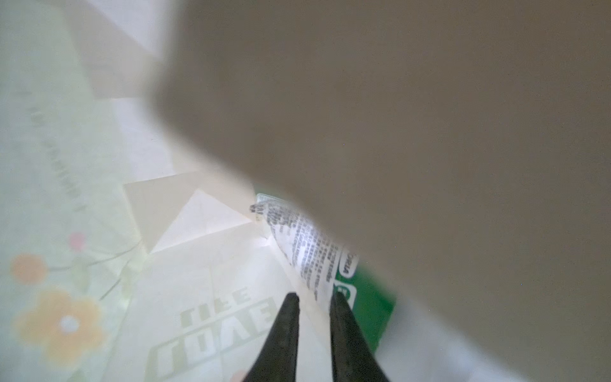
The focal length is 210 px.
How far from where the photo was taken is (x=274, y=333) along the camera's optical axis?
69 millimetres

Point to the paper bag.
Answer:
(204, 290)

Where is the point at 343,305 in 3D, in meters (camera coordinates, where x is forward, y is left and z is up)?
(0.081, -0.012, -0.044)

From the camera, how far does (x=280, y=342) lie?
0.07 m

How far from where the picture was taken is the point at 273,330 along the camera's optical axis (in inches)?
2.74

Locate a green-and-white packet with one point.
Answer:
[367, 307]

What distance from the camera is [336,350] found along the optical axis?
0.243ft

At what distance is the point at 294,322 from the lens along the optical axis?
0.245 ft

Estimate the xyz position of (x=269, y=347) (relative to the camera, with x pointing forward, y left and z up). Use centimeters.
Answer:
(6.3, 1.3, -4.6)

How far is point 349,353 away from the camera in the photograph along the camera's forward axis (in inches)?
2.41

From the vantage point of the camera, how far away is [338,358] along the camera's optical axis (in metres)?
0.07

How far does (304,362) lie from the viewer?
0.626 feet
